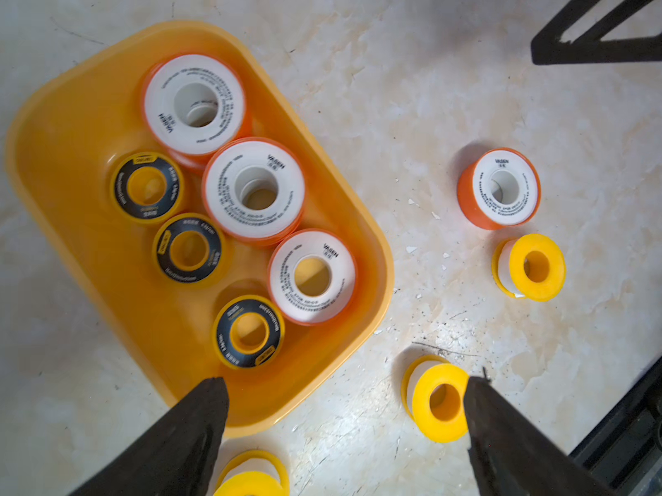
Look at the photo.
* **wrist-cam end effector alignment to the storage box at 68,129:** Left: 0.19 m, up: 0.07 m.
* **the storage box at 68,129 forward offset from fingertips along the tool axis:** 0.14 m.
